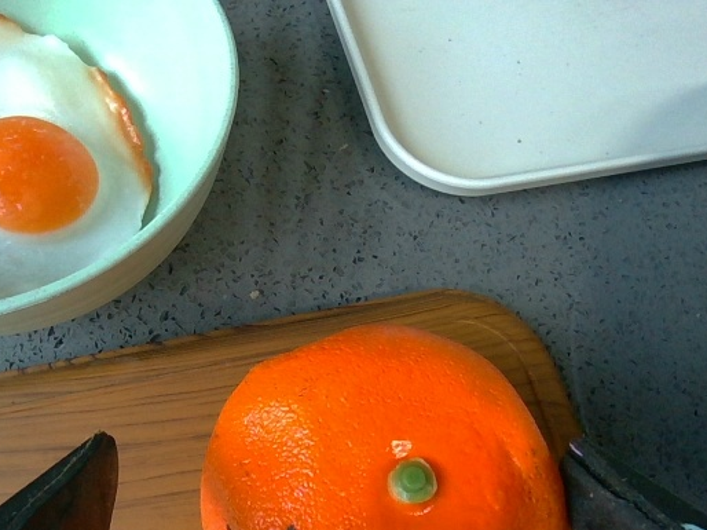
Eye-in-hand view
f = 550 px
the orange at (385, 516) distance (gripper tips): 19 millimeters
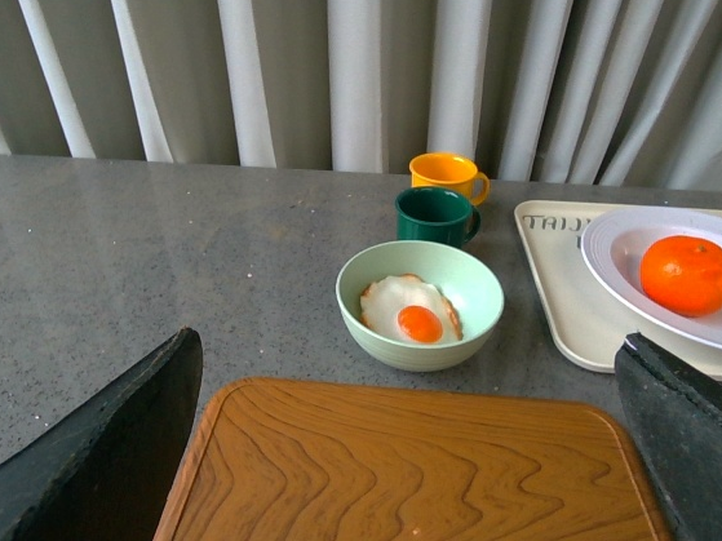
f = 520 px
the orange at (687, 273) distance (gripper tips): 416 millimeters
